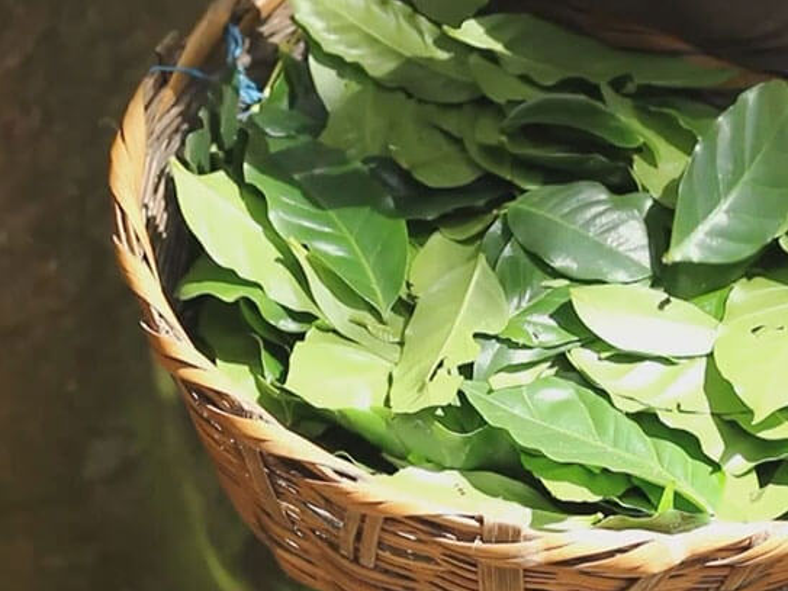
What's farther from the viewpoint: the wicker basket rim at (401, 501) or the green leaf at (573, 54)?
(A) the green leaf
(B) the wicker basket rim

A

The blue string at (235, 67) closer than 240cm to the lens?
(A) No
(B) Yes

B

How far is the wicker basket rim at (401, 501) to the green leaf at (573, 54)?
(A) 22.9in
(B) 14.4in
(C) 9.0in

B

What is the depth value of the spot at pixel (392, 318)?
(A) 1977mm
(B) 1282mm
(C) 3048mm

B

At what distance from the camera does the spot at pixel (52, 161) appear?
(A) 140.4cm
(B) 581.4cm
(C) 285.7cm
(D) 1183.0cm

A

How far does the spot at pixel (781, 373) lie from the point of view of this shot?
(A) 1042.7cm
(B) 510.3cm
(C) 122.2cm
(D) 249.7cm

C

